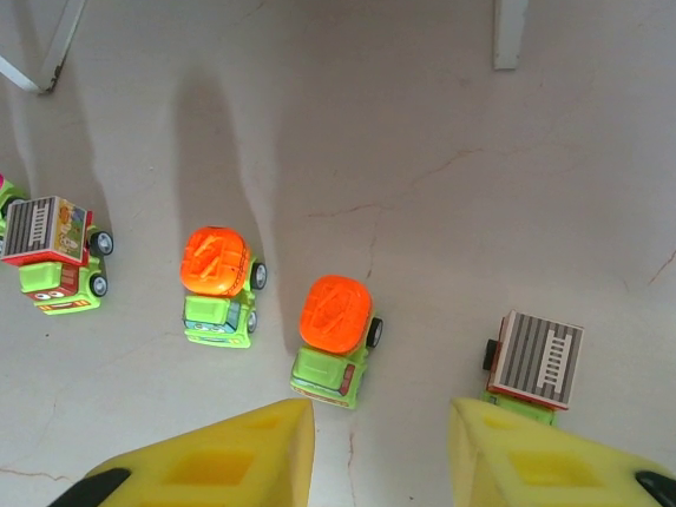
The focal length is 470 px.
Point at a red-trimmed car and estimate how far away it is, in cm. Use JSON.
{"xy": [47, 250], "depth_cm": 20.7}
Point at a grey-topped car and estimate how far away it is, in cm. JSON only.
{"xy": [533, 368], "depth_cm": 15.9}
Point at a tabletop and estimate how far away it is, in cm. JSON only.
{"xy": [531, 185], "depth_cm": 22.0}
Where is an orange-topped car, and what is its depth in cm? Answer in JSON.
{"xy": [333, 337], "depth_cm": 17.6}
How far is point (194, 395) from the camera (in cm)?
21.3
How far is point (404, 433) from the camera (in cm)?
19.3
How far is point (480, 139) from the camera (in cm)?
23.2
